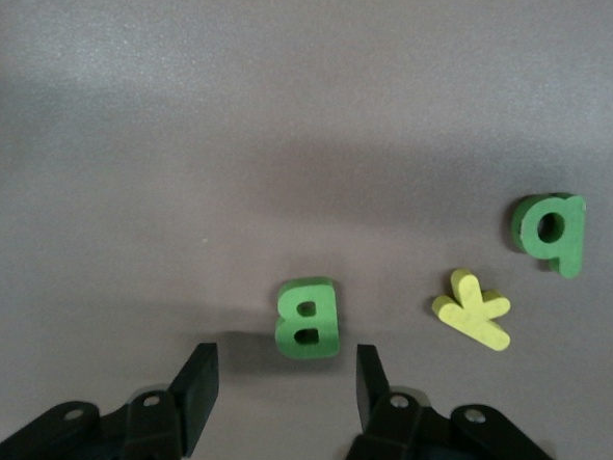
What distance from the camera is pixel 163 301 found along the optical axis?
0.528 ft

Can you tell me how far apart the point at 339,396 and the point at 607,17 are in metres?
0.17

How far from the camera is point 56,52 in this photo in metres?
0.14

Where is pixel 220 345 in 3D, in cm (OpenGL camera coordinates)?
(-3.5, -4.7, -16.6)

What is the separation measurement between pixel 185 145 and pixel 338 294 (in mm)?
81

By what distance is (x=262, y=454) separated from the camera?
7.15 inches

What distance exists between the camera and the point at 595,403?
0.18 metres

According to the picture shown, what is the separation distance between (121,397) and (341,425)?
96 mm

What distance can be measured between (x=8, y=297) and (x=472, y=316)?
182 millimetres

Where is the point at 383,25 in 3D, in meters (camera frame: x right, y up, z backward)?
(0.026, 0.069, -0.135)

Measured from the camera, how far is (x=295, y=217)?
15.2cm

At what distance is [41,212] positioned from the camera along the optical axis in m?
0.15

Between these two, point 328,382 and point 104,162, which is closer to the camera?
point 104,162

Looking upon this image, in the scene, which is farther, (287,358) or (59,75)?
(287,358)

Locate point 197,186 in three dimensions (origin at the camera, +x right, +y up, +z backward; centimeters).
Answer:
(-4.0, 1.6, -14.9)

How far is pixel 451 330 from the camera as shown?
166mm

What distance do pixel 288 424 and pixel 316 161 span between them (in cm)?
11.5

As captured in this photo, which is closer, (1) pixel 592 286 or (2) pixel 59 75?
(2) pixel 59 75

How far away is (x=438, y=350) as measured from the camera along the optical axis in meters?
0.17

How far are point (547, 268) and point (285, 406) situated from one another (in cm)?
12.3

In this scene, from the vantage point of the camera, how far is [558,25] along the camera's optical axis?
0.14 m
